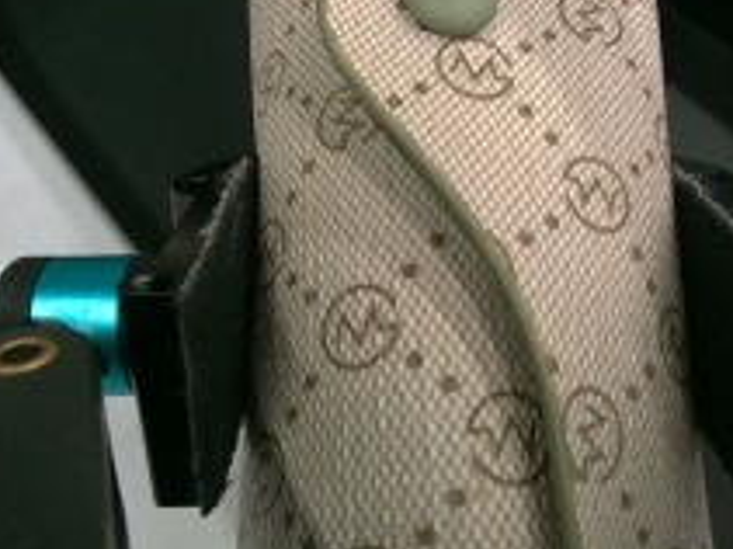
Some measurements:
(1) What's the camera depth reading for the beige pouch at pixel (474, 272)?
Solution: Roughly 8.4 centimetres
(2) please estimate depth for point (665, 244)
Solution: Roughly 9.3 centimetres
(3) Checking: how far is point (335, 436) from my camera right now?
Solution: Roughly 8.4 centimetres
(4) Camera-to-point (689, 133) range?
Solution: Roughly 17.9 centimetres
